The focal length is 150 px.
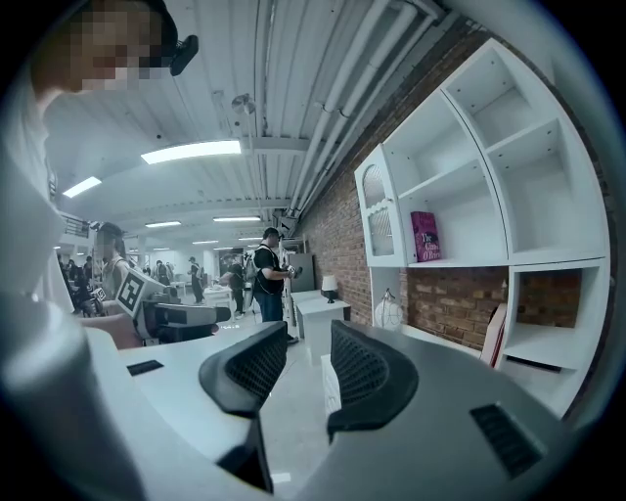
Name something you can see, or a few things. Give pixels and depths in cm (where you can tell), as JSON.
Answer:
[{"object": "table lamp", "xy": [330, 284], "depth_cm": 191.2}, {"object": "white shelves", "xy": [460, 211]}]

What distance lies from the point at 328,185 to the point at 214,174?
2.025 metres

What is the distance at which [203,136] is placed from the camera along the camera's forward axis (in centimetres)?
130.9

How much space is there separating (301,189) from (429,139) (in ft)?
7.511

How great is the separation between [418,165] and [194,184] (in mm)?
3445

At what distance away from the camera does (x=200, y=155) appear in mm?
1212

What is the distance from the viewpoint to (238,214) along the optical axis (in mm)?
3623

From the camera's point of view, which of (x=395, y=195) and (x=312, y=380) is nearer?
(x=395, y=195)

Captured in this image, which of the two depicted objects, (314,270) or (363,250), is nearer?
(363,250)

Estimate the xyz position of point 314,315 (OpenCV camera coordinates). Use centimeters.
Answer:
(4.4, 77.7, 166.4)

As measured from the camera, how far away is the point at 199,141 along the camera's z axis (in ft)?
3.470

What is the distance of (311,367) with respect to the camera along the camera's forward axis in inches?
61.48

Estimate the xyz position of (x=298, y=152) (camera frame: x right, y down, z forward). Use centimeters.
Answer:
(-15.7, -129.6, 173.4)

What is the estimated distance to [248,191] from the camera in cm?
302.8

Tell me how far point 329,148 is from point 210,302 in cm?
392.3

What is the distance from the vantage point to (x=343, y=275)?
76.09 inches

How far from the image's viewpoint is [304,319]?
5.793 ft
